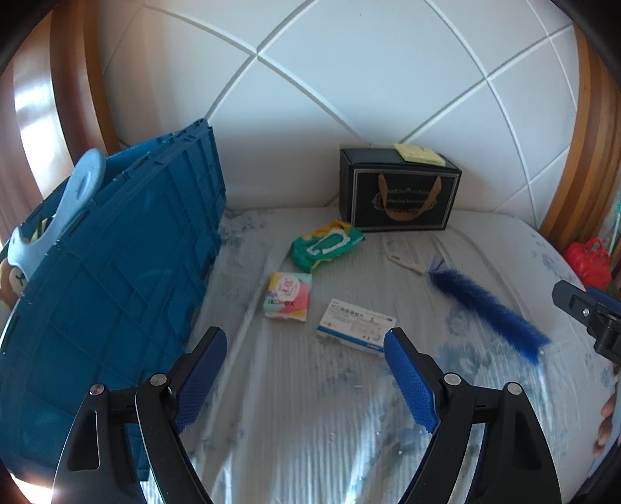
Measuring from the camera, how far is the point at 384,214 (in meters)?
0.54

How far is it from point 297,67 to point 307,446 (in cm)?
73.1

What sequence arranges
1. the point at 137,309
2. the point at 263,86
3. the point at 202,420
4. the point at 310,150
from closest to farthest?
the point at 137,309 < the point at 202,420 < the point at 263,86 < the point at 310,150

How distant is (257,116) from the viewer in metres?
0.51

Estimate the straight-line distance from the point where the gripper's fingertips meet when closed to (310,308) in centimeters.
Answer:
31.1

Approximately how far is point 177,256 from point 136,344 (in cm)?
13.5

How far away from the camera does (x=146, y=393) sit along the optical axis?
61mm

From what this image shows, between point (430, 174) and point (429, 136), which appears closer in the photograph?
point (430, 174)

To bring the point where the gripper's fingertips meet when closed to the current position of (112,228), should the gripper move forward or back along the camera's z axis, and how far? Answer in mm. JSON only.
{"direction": "forward", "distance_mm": 41}

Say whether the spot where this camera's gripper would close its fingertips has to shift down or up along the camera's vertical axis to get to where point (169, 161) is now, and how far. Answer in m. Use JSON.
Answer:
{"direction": "up", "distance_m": 0.174}

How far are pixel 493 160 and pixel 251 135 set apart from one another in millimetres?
731

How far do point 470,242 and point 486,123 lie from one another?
1.198 feet

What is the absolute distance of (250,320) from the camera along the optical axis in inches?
16.49

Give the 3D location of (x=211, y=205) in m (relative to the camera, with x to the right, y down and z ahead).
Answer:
(-0.173, -0.108, 0.407)

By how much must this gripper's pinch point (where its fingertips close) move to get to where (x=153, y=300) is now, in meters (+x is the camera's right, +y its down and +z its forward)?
(-0.175, 0.007, 0.102)

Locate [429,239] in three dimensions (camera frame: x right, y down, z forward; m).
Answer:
(0.316, -0.064, 0.553)

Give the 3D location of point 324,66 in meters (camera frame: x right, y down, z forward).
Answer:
(0.042, -0.459, 0.413)

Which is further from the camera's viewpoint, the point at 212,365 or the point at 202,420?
the point at 202,420

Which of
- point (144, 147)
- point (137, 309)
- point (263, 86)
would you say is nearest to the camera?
point (137, 309)

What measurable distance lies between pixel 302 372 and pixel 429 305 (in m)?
0.27

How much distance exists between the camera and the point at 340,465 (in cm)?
24.2

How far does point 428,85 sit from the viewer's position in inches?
16.29

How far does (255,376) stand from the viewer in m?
0.35

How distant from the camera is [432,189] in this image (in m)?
0.48

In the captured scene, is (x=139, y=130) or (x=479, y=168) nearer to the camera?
(x=139, y=130)

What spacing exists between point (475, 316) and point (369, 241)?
0.991 feet

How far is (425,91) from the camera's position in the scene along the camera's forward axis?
0.43m
